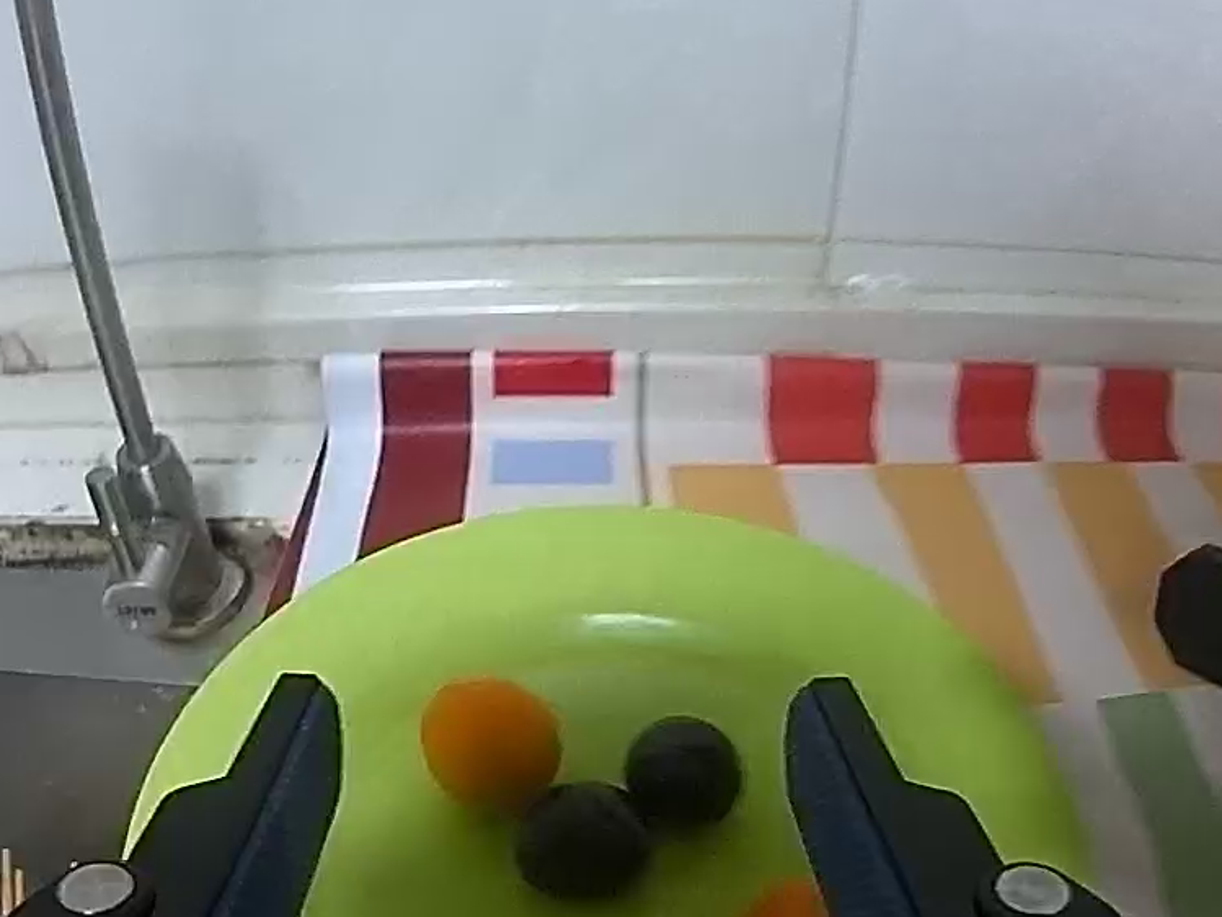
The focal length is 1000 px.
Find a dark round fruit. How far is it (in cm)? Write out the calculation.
Position in the image: (578, 847)
Opposite edges: (514, 841), (650, 841)
Span in the image = 650 - 514 = 136 px
True span: about 2.9 cm
Distance from the camera = focal length * true span / span in the image = 1000 * 2.9 / 136 = 21.3 cm
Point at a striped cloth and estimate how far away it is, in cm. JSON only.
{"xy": [1031, 501], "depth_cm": 32.3}
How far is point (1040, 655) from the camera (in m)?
0.269
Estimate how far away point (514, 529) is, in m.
0.285
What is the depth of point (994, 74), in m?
0.302
